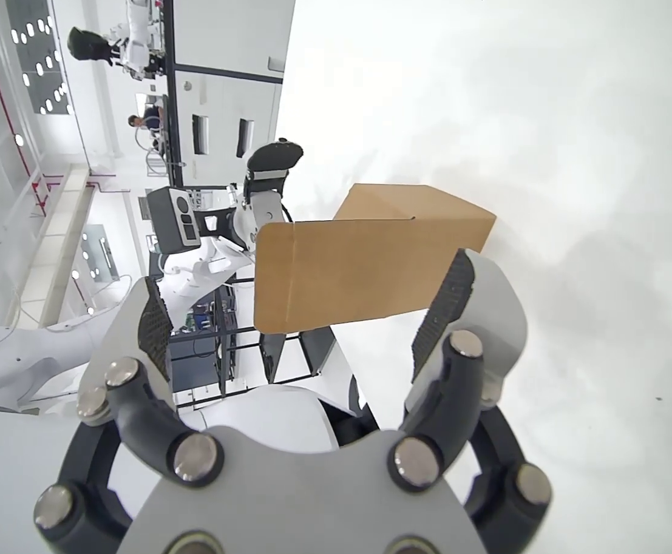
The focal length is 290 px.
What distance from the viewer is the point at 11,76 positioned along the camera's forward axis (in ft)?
12.555

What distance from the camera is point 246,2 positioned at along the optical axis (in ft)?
2.041

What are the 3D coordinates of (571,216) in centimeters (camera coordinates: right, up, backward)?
(14.4, 3.7, -17.6)

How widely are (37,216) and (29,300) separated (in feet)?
5.367

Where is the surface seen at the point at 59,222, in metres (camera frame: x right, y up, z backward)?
(-5.497, 1.061, -5.189)

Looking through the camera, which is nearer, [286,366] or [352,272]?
[352,272]

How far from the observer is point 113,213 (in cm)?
556.4

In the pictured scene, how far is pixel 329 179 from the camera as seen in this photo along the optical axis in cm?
43.3

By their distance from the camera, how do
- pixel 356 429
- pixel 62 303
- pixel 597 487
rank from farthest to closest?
pixel 62 303
pixel 356 429
pixel 597 487

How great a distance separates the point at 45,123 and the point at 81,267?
112.31 inches

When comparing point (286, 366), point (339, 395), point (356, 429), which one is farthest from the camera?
point (286, 366)

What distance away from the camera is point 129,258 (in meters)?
5.988

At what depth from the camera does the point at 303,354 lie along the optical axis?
7.434 feet

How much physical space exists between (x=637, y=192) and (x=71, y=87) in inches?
292.62

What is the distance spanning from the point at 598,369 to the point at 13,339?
2.382ft

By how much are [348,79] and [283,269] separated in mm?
327

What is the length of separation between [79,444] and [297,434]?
0.448 meters

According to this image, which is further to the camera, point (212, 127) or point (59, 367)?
point (212, 127)

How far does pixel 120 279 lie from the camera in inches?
236.70

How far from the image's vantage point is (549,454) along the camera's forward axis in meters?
0.204

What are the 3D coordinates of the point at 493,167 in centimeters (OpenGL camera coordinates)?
(11.8, 8.3, -21.5)

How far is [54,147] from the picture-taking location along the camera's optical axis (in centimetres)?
495.6

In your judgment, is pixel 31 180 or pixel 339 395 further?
pixel 31 180
